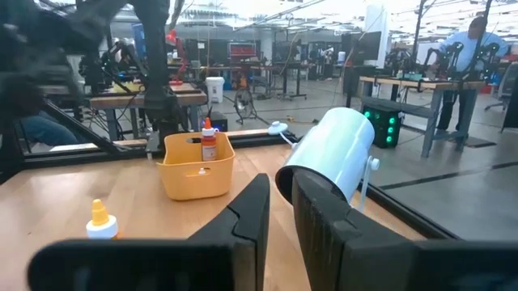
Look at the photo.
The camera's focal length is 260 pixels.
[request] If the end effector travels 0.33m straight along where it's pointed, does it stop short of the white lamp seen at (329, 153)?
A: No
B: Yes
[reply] A
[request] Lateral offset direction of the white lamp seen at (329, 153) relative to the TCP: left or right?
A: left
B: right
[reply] B
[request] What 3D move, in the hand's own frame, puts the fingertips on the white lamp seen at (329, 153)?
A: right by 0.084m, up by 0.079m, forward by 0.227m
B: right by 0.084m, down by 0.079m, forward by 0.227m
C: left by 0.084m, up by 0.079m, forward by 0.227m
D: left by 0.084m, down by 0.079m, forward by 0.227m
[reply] B
